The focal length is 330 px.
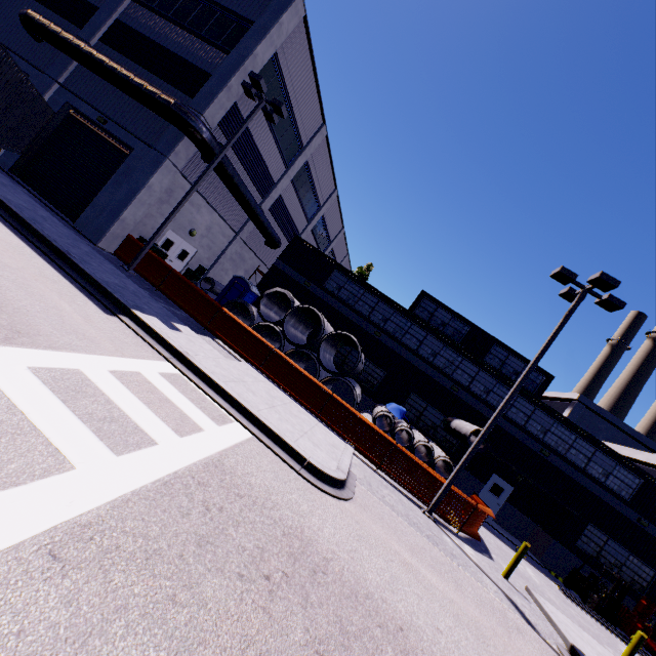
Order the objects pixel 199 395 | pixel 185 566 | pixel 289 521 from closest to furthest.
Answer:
pixel 185 566 → pixel 289 521 → pixel 199 395

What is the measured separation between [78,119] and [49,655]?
21941mm

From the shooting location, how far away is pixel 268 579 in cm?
397

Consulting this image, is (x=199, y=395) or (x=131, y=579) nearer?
(x=131, y=579)

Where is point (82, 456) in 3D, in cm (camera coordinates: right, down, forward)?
(-281, 147, 375)

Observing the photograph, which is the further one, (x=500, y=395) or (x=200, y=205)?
(x=500, y=395)

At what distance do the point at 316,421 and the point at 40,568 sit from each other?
32.3ft

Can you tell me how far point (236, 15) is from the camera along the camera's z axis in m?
15.8

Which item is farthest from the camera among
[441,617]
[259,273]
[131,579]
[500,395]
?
[259,273]

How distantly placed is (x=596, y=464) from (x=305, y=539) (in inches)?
856

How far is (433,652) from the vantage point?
4.87m

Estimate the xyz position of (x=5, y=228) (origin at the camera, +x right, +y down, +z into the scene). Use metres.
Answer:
(-8.88, -2.75, 9.04)

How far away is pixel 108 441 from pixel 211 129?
53.2 feet

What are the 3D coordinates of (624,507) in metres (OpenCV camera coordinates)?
(16.79, 10.18, 18.56)

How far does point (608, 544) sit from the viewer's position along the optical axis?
60.7ft

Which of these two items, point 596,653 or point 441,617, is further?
point 596,653

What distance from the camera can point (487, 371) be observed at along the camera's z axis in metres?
20.7

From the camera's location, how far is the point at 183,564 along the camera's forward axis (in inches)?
133

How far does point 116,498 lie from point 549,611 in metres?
13.3

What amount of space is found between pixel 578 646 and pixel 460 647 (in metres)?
6.74

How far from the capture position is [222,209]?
2012 cm

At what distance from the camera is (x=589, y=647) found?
9.67 meters

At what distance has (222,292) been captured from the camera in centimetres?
1973
